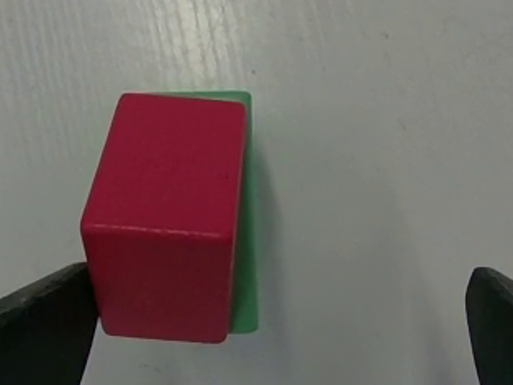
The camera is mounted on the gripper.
Q: What is the real-world size of the red block at its longest in inches? Tell me briefly.
A: I'd guess 2.2 inches.
Q: Is the red block small enough across to fit a 0.72 inches opening? (yes/no)
A: No
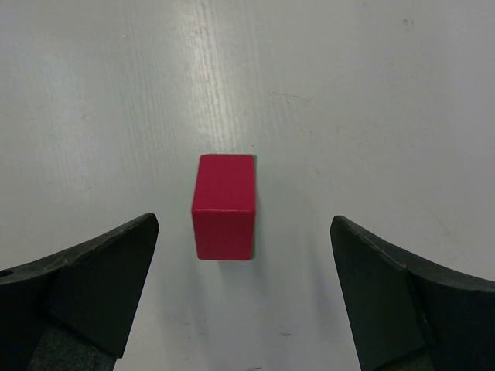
Q: What is the real-world size of the small red painted wood block at its longest in inches? Tell me briefly.
A: I'd guess 2.2 inches.
Q: Is the small red painted wood block small enough across to fit a 0.58 inches opening? (yes/no)
A: No
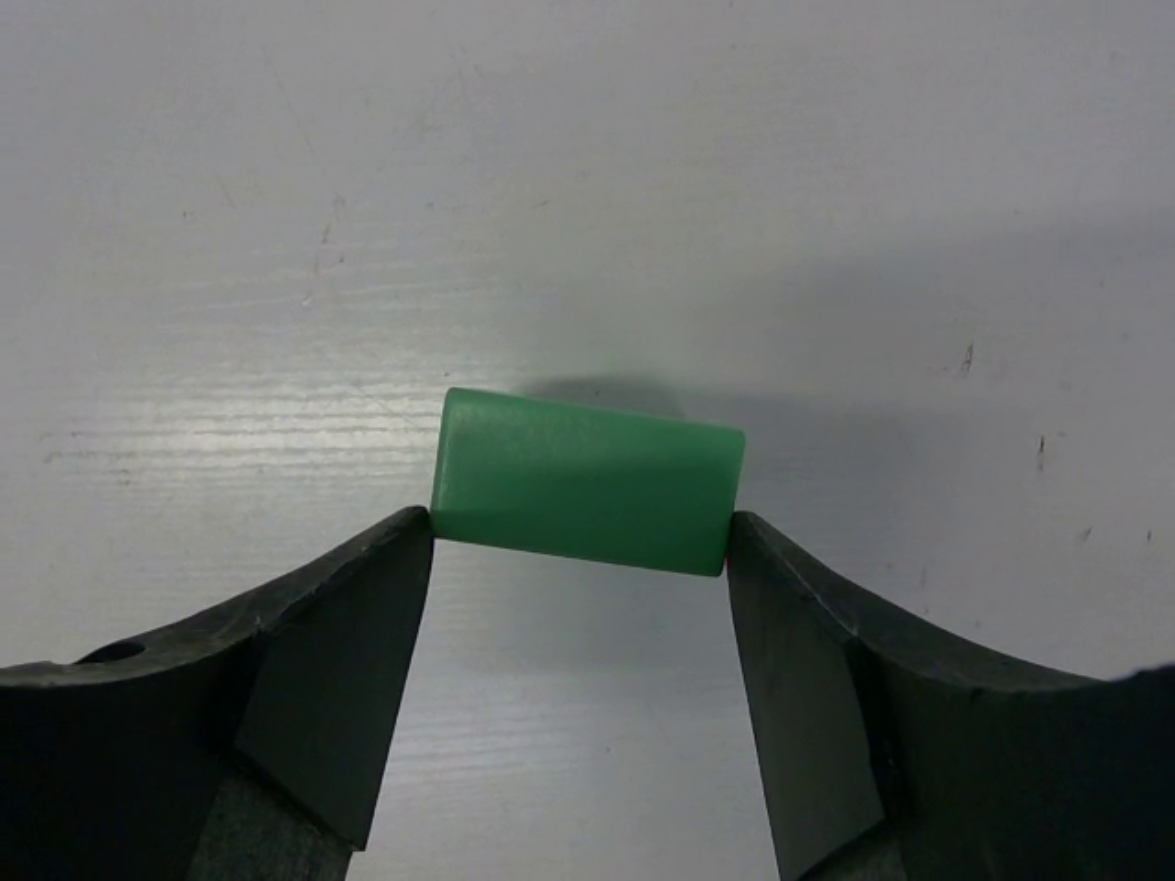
Q: What is the real-world size of the green block at its longest in inches? Tell me briefly.
A: I'd guess 2.4 inches.
Q: Is the green block small enough across to fit a 0.63 inches opening? (yes/no)
A: No
